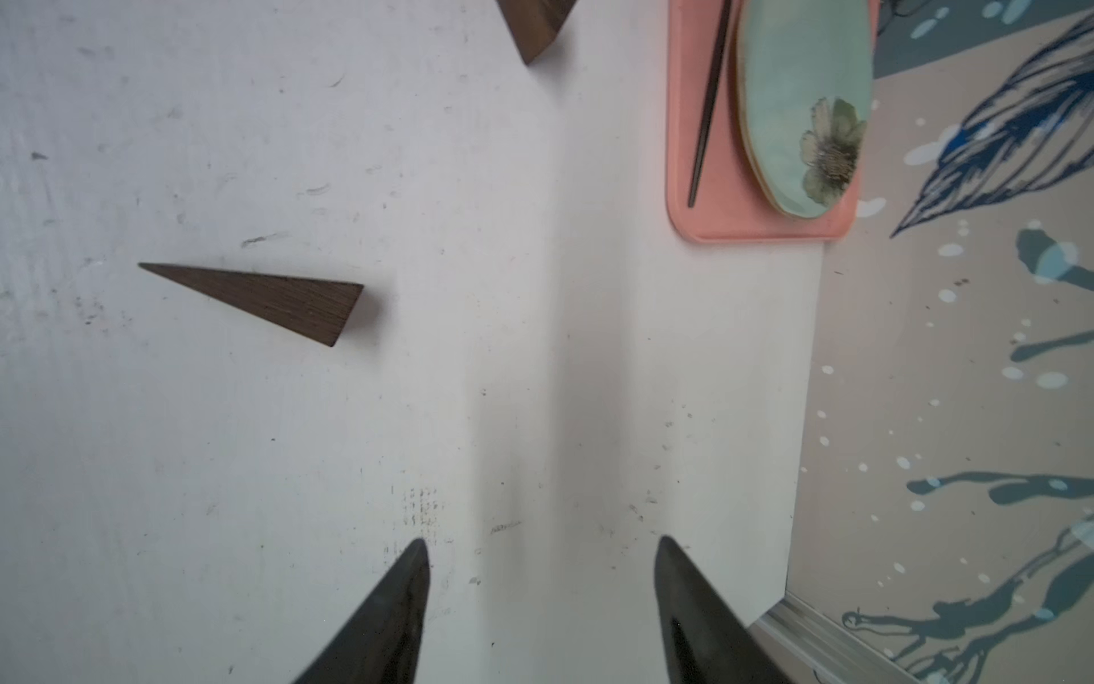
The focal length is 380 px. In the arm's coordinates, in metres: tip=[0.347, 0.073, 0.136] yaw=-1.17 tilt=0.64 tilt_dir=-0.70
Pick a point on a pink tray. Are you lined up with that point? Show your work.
Pink tray: at (731, 215)
Where the gripper would land if it went straight down: (412, 403)
Gap right in the picture ~ 0.248 m
Gap up in the picture ~ 0.100 m
Picture right, in the arm's axes = (cos(yaw), sin(yaw)) = (cos(-1.17), sin(-1.17)) = (0.390, -0.921)
Picture up, in the arm's axes = (-sin(yaw), cos(yaw)) = (0.921, 0.390)
Move = gap right * picture right + gap up * picture up = 0.248 * (0.390, -0.921) + 0.100 * (0.921, 0.390) = (0.189, -0.189) m
New position = tip + move = (0.347, 0.073) + (0.189, -0.189) = (0.536, -0.116) m
Length of the move = sqrt(0.189**2 + (-0.189)**2) = 0.267 m
Lined up (within 0.02 m)? 0.267 >= 0.02, so no
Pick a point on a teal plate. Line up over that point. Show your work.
Teal plate: at (803, 41)
Where the gripper would land if it went straight down: (412, 403)
Gap right in the picture ~ 0.315 m
Gap up in the picture ~ 0.229 m
Picture right, in the arm's axes = (cos(yaw), sin(yaw)) = (cos(-1.17), sin(-1.17)) = (0.390, -0.921)
Picture up, in the arm's axes = (-sin(yaw), cos(yaw)) = (0.921, 0.390)
Move = gap right * picture right + gap up * picture up = 0.315 * (0.390, -0.921) + 0.229 * (0.921, 0.390) = (0.334, -0.201) m
New position = tip + move = (0.347, 0.073) + (0.334, -0.201) = (0.681, -0.128) m
Length of the move = sqrt(0.334**2 + (-0.201)**2) = 0.390 m
Already lined up (within 0.02 m)? 0.390 >= 0.02, so no
